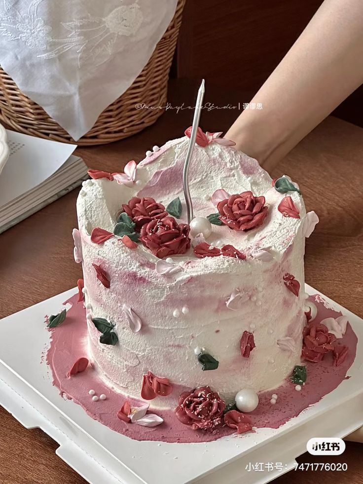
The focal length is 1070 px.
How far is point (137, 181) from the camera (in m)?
0.81
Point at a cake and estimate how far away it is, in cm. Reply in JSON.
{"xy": [195, 298], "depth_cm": 72.2}
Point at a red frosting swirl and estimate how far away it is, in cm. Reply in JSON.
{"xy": [242, 211], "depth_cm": 76.5}
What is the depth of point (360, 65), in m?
1.00
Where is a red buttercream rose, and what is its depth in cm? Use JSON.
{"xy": [165, 237], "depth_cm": 73.7}
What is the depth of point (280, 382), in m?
0.79
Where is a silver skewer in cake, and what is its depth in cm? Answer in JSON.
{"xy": [191, 151], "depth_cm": 75.9}
